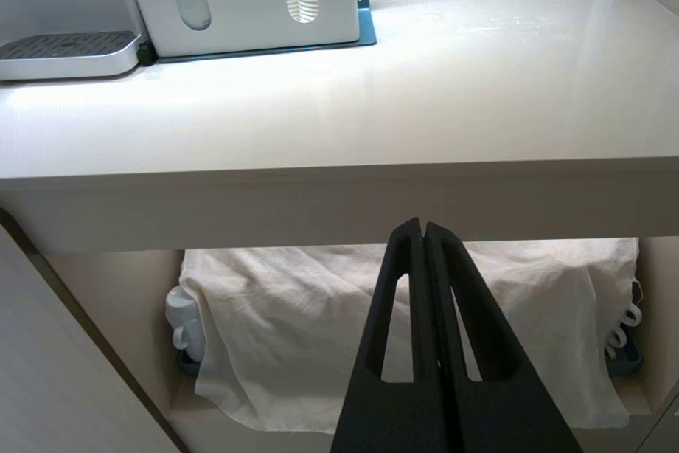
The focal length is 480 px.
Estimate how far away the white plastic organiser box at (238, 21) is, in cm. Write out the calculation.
Physical size: about 27.6 cm
Edges: (145, 21), (358, 21)
Size in pixels = 358 - 145 = 213 px
Depth = focal length * physical size / size in pixels = 480 * 27.6 / 213 = 62.2 cm
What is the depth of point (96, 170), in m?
0.456
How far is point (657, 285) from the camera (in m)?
0.751
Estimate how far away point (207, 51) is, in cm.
64.9
